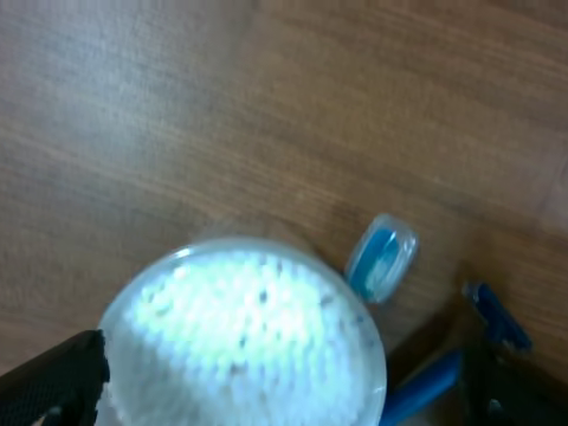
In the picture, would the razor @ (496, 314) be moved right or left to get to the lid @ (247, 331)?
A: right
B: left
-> B
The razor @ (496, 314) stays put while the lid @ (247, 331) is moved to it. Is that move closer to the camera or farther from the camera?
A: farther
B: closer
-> A
